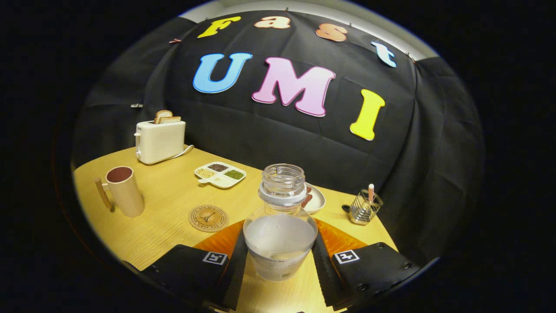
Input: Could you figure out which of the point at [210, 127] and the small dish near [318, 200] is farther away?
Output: the point at [210, 127]
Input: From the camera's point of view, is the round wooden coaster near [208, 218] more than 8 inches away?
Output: yes
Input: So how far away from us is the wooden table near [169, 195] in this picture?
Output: 11.1 inches
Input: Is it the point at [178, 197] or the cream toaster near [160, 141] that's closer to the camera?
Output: the point at [178, 197]
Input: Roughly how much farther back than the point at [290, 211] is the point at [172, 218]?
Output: 4.6 inches
